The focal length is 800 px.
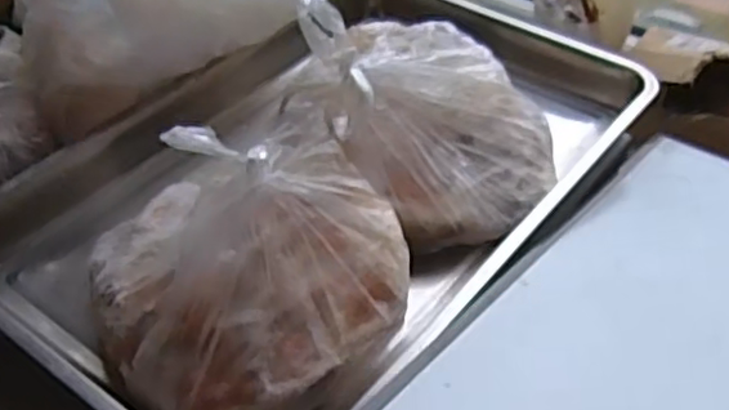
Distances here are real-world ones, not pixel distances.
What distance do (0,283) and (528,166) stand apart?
0.459 meters

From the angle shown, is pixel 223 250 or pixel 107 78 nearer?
pixel 223 250

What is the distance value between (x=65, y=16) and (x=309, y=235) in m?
0.349

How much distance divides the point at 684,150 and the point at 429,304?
1.126ft

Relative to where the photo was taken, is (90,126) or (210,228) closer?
(210,228)

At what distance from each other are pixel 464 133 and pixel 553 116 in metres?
0.178

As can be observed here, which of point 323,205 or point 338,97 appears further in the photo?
point 338,97

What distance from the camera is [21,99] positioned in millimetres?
721

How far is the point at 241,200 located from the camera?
55.8cm

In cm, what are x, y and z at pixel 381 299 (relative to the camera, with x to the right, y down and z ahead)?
(1.3, 6.8, 57.0)

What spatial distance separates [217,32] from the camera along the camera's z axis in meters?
0.767

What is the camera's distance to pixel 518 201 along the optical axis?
68.2 centimetres

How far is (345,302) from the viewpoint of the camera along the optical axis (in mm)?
562

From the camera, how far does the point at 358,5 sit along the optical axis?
0.934 metres

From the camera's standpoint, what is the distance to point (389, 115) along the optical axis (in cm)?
67.8

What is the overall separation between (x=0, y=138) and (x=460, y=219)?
1.306ft

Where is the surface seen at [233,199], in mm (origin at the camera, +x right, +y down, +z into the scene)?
(-90, -4, 556)

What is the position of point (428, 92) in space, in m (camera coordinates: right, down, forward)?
(0.055, -0.098, 0.692)

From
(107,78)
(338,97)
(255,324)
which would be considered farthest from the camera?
(107,78)

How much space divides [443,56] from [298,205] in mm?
243

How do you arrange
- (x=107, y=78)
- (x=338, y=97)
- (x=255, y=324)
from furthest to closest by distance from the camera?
(x=107, y=78) > (x=338, y=97) > (x=255, y=324)

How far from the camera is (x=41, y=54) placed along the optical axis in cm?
74.9

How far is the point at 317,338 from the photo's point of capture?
0.549 meters
